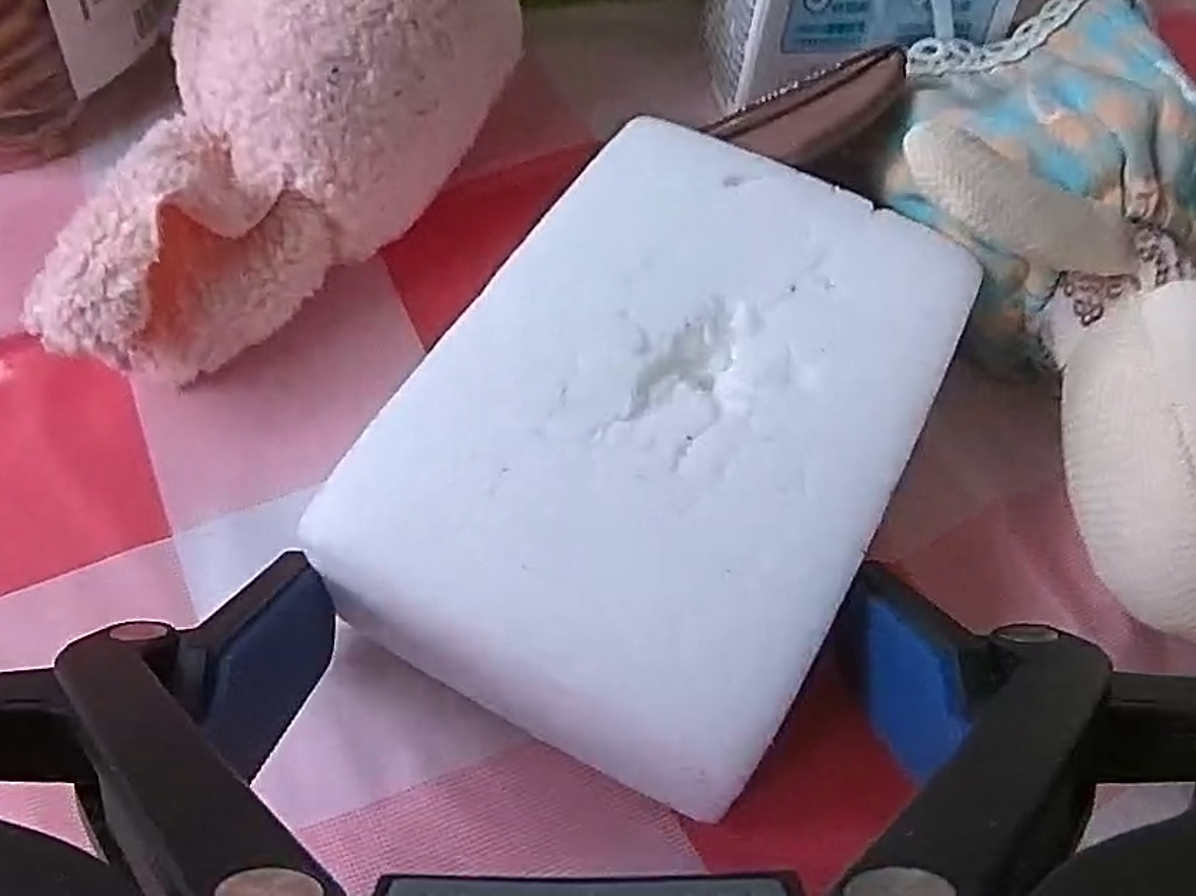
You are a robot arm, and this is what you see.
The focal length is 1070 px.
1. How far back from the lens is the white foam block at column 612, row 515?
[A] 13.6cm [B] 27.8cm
[A]
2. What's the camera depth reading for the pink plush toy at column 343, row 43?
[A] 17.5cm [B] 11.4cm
[A]
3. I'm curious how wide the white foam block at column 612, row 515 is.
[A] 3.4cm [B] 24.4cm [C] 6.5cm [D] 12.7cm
[C]
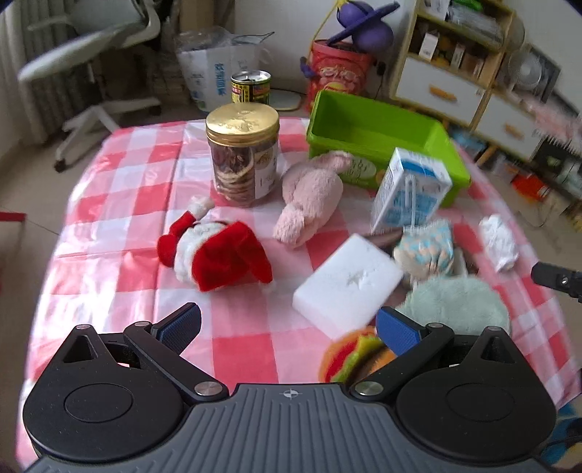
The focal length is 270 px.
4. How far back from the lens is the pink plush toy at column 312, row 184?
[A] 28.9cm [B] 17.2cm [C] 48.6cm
[A]
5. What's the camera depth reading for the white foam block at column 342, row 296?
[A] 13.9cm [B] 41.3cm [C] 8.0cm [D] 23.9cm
[D]
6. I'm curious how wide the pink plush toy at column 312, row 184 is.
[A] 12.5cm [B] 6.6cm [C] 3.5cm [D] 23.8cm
[B]
